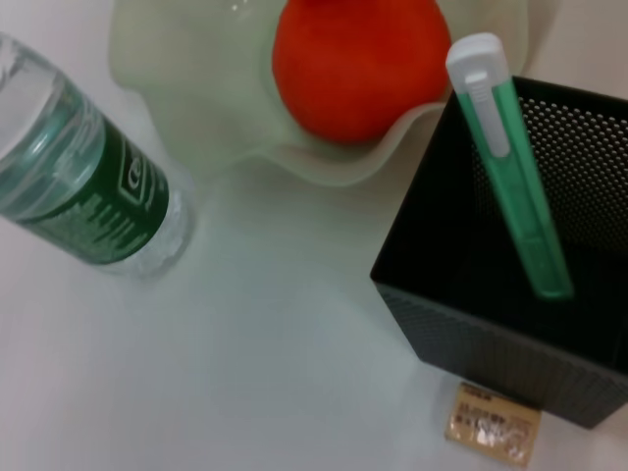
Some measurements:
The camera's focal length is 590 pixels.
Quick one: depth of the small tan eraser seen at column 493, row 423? 22.8 cm
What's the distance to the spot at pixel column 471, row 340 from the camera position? 17.5 cm
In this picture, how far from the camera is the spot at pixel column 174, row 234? 29.6 cm
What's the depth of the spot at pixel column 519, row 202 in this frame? 19.8 cm
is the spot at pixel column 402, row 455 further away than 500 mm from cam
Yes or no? no
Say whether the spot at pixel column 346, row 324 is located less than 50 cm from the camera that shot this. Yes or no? yes
